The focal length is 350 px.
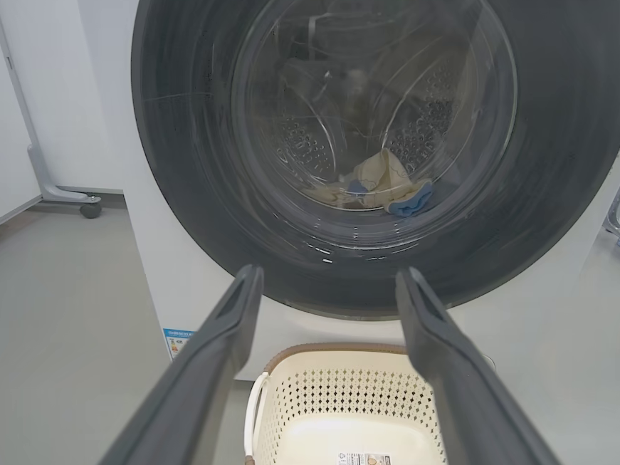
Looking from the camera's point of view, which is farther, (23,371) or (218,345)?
(23,371)

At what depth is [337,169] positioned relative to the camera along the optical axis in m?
0.454

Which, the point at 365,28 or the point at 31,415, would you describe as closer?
the point at 365,28

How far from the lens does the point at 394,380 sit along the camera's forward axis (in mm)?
530

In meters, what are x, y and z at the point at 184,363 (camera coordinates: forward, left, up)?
(0.073, 0.026, -0.027)

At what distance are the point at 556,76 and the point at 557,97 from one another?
0.020 m

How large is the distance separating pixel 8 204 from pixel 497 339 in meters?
1.296

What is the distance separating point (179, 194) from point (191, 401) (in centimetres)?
35.2

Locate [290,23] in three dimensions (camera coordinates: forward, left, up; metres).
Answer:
(0.343, 0.019, 0.210)

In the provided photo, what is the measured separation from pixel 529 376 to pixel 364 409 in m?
0.328

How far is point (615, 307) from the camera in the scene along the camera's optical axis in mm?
790

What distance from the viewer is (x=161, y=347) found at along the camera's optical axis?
692mm

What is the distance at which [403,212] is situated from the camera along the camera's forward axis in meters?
0.447

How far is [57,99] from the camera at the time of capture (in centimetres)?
99.1

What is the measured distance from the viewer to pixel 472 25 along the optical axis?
32.0 centimetres

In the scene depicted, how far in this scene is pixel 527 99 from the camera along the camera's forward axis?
1.074ft

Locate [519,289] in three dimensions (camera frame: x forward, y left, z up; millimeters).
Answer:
(443, -278, -76)

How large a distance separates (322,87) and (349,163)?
0.102 metres

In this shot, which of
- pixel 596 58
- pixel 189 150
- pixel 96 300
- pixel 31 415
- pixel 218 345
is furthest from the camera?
pixel 96 300

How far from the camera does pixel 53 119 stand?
3.358 ft

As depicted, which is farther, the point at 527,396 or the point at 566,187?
the point at 527,396

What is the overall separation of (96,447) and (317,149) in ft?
1.791

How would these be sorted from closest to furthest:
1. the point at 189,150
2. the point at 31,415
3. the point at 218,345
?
the point at 218,345, the point at 189,150, the point at 31,415
